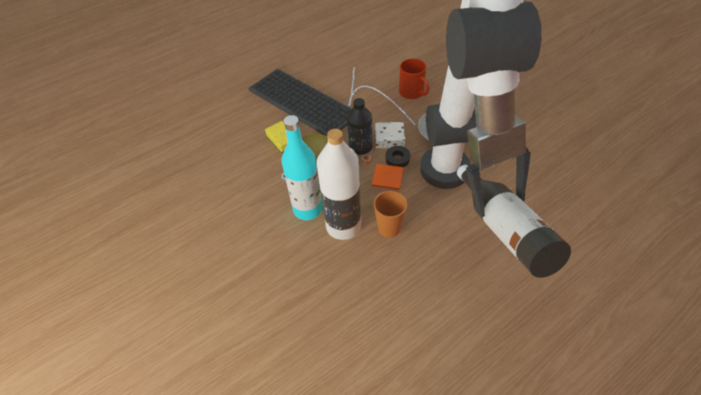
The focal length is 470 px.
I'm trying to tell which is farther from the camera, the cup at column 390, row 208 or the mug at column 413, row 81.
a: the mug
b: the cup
a

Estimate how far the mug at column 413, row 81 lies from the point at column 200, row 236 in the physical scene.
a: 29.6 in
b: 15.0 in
a

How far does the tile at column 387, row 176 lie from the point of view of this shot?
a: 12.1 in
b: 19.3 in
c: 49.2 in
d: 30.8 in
c

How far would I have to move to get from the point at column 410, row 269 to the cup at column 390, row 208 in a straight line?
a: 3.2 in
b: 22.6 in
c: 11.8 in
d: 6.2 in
d

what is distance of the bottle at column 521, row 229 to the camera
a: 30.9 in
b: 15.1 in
a

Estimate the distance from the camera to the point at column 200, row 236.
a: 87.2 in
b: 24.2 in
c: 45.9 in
c

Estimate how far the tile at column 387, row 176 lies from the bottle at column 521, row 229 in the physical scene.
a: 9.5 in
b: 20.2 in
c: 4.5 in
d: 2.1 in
b

